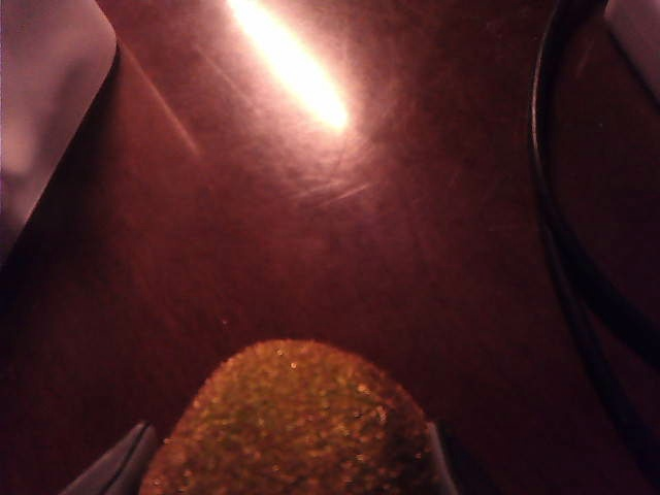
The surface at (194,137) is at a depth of 172 millimetres.
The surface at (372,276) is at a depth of 142 millimetres.
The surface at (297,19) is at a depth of 188 millimetres.
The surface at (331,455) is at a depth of 86 millimetres.
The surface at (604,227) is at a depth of 136 millimetres.
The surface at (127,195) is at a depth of 166 millimetres.
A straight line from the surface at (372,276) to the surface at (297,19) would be 113 millimetres long.
